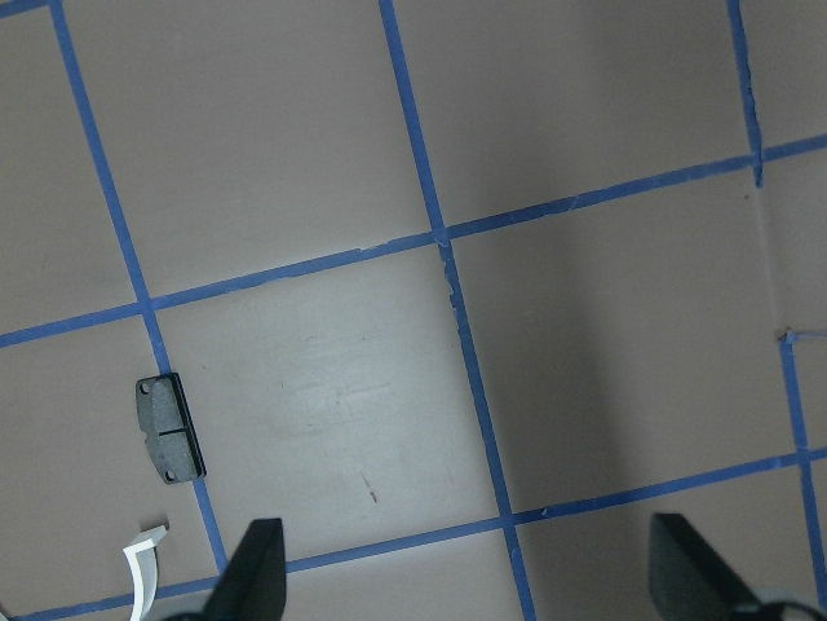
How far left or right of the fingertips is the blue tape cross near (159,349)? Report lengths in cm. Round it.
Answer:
22 to the left
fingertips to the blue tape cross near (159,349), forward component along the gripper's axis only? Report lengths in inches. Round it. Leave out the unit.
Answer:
12
